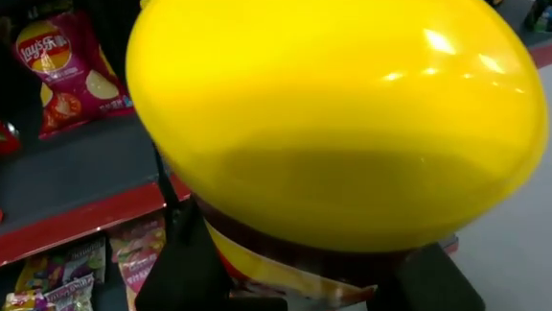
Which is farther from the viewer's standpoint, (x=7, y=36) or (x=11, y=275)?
(x=11, y=275)

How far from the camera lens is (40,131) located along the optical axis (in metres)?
0.517

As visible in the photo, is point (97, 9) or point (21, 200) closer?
point (21, 200)

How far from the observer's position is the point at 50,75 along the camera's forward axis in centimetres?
47.3

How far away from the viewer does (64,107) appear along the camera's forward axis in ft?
1.623

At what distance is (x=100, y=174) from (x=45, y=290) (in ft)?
1.636

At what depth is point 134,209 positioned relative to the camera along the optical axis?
1.399 feet

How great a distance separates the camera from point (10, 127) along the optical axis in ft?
1.688

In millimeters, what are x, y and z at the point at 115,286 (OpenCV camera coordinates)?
(-392, 320, 735)

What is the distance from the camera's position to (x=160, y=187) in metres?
0.432

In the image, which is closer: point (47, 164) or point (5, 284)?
point (47, 164)

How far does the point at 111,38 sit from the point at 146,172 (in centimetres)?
30.5

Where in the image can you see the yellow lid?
(333,110)

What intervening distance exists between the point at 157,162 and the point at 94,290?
0.500 metres

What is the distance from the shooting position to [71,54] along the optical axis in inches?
19.13

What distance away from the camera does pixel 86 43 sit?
51.6 cm

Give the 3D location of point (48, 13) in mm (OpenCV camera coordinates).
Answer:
(-359, -223, 482)
